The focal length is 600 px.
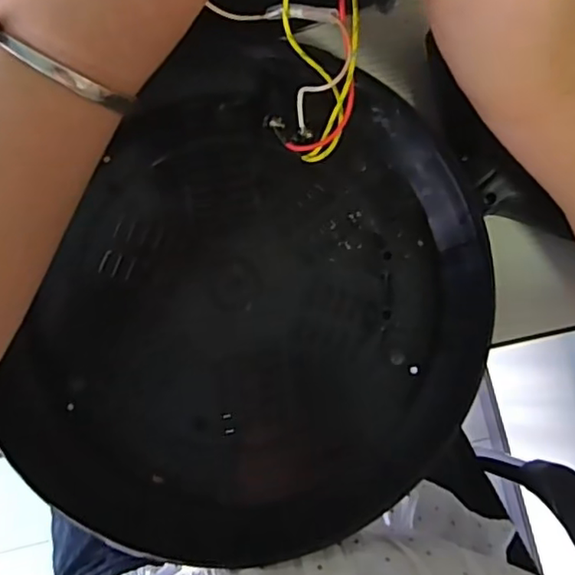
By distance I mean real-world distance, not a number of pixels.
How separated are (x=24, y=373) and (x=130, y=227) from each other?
0.09 meters

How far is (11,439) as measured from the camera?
0.28 meters

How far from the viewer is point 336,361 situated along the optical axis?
0.32m

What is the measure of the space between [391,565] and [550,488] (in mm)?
247

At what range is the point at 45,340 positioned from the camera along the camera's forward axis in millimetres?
317

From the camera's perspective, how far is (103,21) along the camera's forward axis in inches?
7.07

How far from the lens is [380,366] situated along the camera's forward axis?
1.035 ft

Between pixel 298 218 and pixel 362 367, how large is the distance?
8.8 cm

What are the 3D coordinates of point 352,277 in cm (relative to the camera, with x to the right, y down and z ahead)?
(3.6, -0.6, 32.6)

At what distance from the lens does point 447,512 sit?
48.4 cm

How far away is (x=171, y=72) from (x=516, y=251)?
0.22 m

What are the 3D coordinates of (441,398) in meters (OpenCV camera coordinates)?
(0.077, 0.055, 0.300)

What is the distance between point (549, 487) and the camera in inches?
18.16

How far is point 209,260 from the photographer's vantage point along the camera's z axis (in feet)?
1.06

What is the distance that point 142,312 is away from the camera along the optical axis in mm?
324

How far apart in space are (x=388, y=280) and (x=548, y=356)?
49.0cm

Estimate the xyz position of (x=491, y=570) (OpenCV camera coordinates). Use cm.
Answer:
(9.5, 13.0, 28.0)
